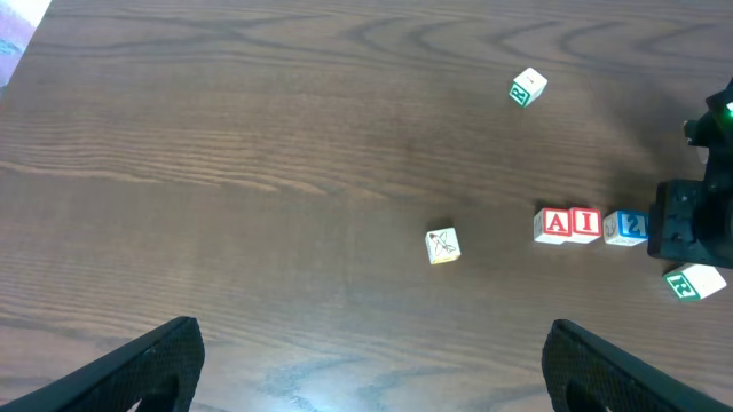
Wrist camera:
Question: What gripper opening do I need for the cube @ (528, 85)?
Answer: Maybe 37 millimeters.

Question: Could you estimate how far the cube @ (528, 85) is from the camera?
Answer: 455 millimeters.

